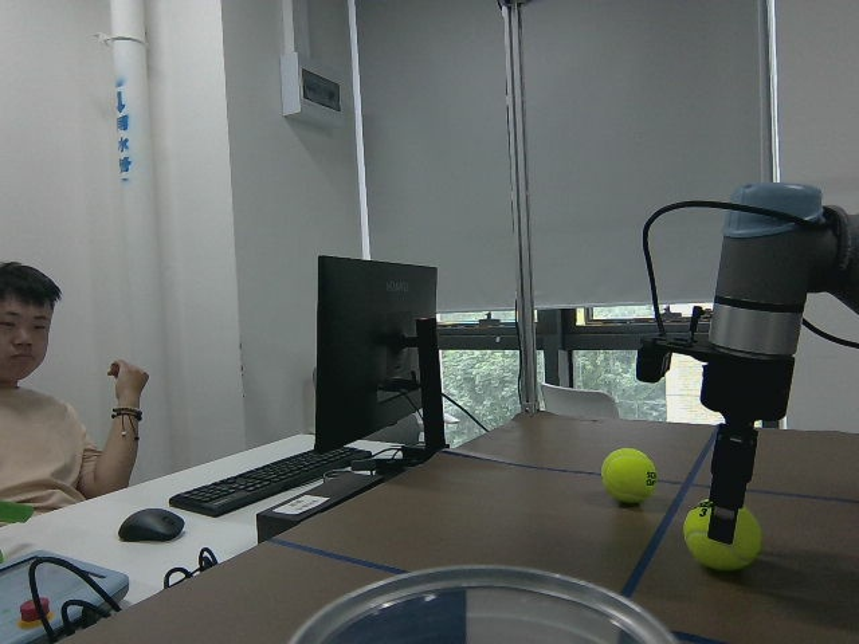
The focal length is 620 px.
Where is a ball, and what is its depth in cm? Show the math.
Location: (627, 470)
Edges: (610, 493), (647, 456)
Size in the image = √((647 - 610)² + (493 - 456)²) = 52 px
True size ≈ 6.6 cm
Depth = focal length × true size / size in the image = 620 × 6.6 / 52 = 78.7 cm
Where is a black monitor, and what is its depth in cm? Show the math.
Location: (377, 341)
Edges: (380, 429), (383, 261)
Size in the image = √((383 - 380)² + (429 - 261)²) = 168 px
True size ≈ 31.4 cm
Depth = focal length × true size / size in the image = 620 × 31.4 / 168 = 115.9 cm
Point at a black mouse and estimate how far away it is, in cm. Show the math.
Location: (153, 523)
Edges: (121, 525), (183, 525)
Size in the image = 183 - 121 = 62 px
True size ≈ 9.9 cm
Depth = focal length × true size / size in the image = 620 × 9.9 / 62 = 99.0 cm
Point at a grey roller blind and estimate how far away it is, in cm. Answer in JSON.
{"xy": [648, 117], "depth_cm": 238.2}
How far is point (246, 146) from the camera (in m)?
2.32
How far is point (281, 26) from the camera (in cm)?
249.6
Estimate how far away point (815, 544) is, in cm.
64.7
